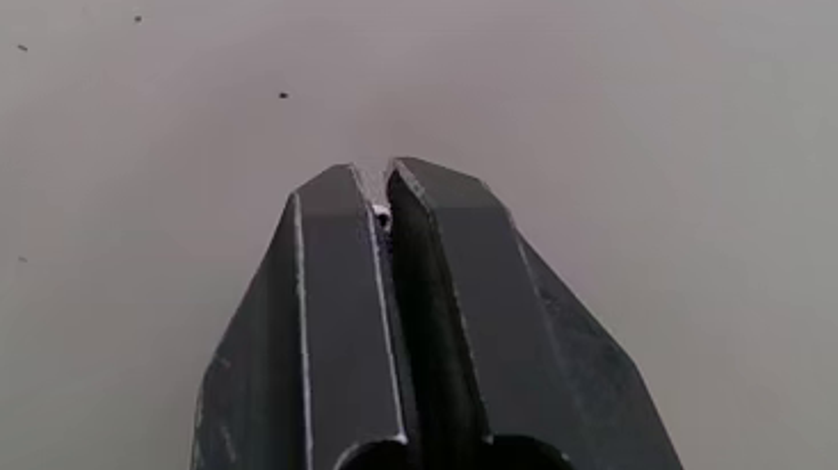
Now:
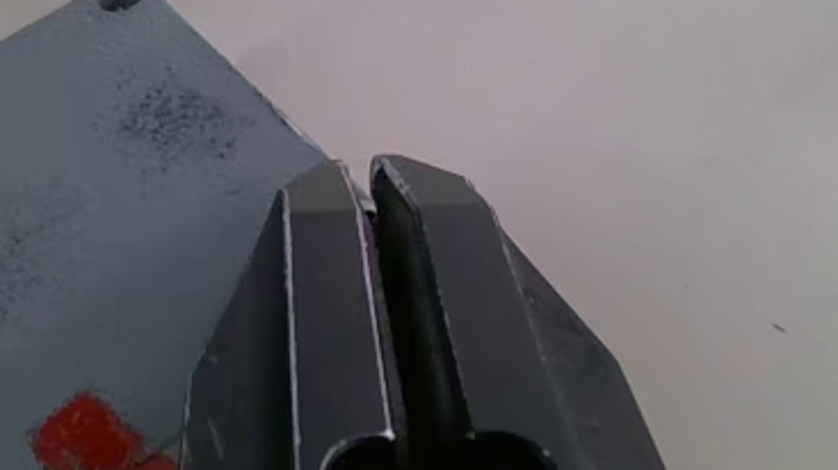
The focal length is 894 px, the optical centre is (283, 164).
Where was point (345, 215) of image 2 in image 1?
on the gripper
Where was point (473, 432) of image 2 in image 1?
on the gripper
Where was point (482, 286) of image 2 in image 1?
on the gripper
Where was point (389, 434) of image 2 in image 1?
on the gripper
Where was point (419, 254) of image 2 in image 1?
on the gripper
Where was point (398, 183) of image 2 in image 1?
on the gripper
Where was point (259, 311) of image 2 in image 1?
on the gripper
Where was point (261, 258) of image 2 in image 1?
on the gripper
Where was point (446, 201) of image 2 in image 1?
on the gripper
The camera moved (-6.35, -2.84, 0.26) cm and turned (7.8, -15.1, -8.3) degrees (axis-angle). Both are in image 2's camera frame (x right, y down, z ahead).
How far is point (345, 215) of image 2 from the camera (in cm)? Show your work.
Same point in image 1: it moves with the camera, so can't triangulate
Depth: about 7.9 cm
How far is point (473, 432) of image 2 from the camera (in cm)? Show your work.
Same point in image 1: it moves with the camera, so can't triangulate
Depth: about 5.9 cm
